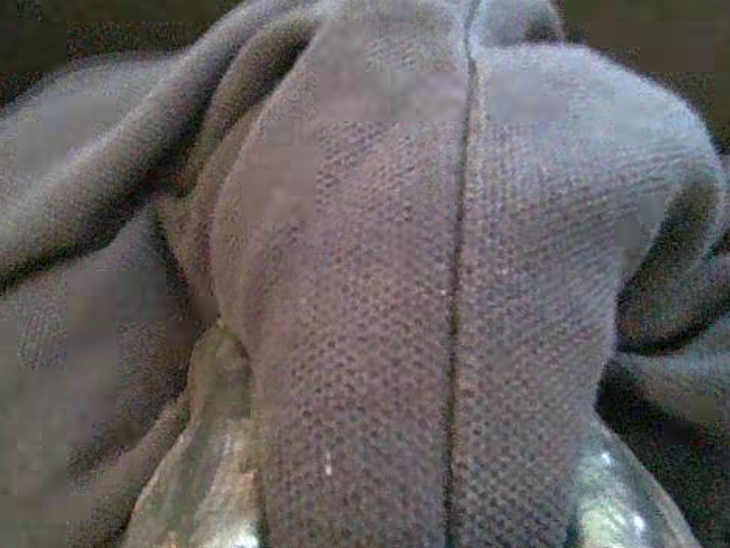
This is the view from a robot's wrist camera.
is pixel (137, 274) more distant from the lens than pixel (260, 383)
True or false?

True.

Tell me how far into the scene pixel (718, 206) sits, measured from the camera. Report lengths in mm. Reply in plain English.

The photo places pixel (718, 206) at a depth of 80 mm.

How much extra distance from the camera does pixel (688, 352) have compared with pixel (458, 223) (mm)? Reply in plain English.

The distance from the camera to pixel (688, 352) minus the distance to pixel (458, 223) comes out to 28 mm.

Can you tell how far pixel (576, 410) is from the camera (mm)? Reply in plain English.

Pixel (576, 410) has a depth from the camera of 59 mm.

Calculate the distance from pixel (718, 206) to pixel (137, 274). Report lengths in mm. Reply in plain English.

distance from pixel (718, 206) to pixel (137, 274) is roughly 83 mm

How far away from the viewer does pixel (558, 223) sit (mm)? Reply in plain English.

The camera is separated from pixel (558, 223) by 62 mm.

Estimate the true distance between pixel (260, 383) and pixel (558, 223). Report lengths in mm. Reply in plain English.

Pixel (260, 383) and pixel (558, 223) sit about 33 mm from each other.

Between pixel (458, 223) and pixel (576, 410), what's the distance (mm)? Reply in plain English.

The distance separating pixel (458, 223) and pixel (576, 410) is roughly 20 mm.

